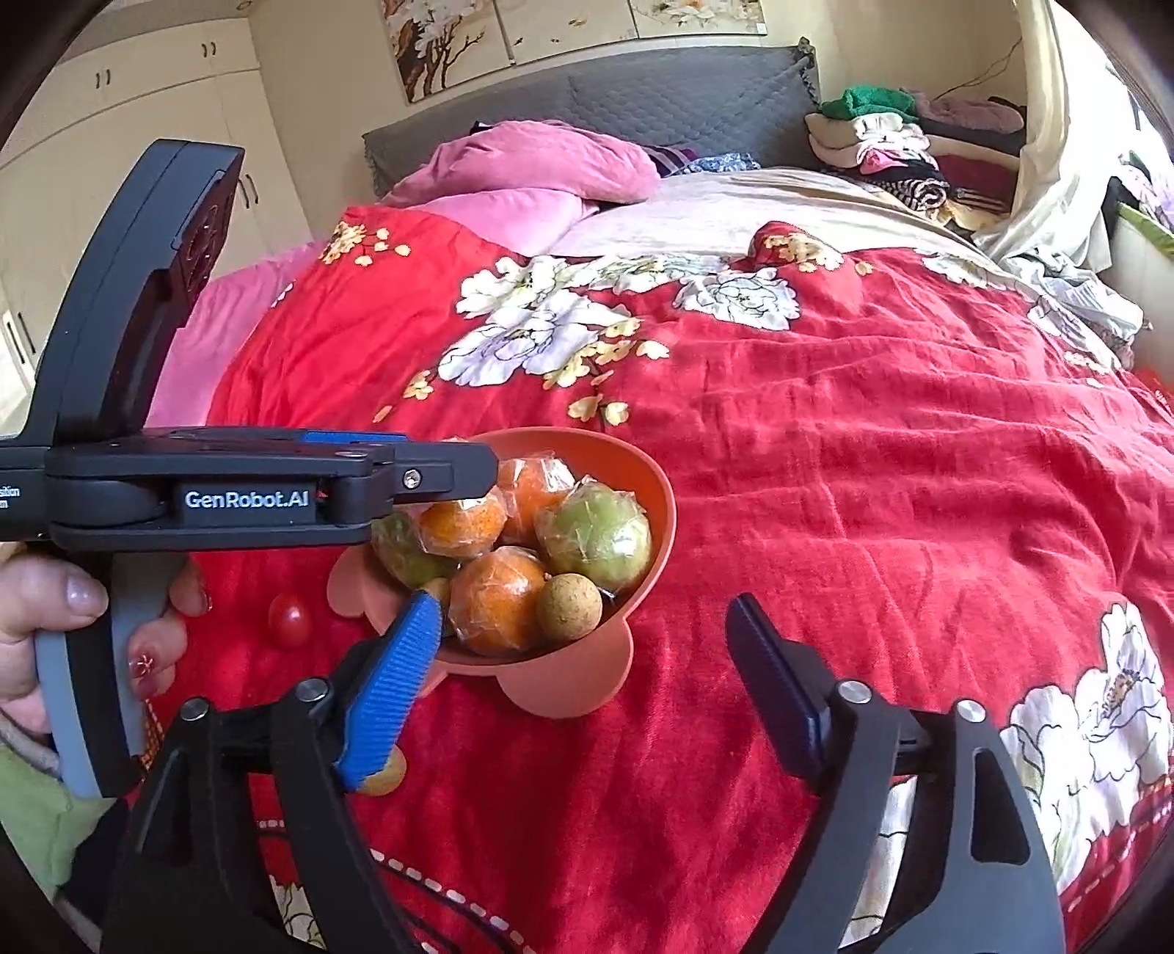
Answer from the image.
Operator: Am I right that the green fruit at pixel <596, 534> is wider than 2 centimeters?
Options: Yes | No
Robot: Yes
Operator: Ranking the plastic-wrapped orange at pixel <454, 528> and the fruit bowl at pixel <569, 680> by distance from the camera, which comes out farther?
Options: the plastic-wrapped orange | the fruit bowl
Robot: the plastic-wrapped orange
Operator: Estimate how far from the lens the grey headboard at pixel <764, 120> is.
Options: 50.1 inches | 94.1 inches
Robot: 50.1 inches
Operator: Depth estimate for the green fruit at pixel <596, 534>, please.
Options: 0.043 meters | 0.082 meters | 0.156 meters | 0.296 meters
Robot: 0.156 meters
